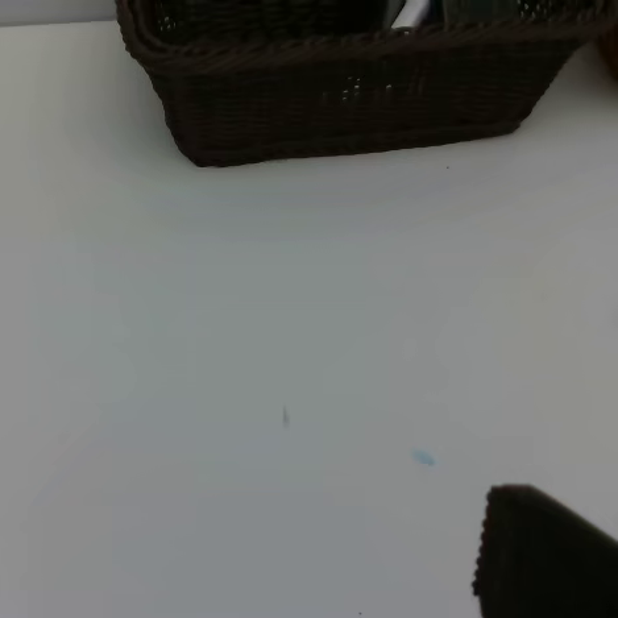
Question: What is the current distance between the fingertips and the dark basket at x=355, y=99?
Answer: Distance is 417 millimeters.

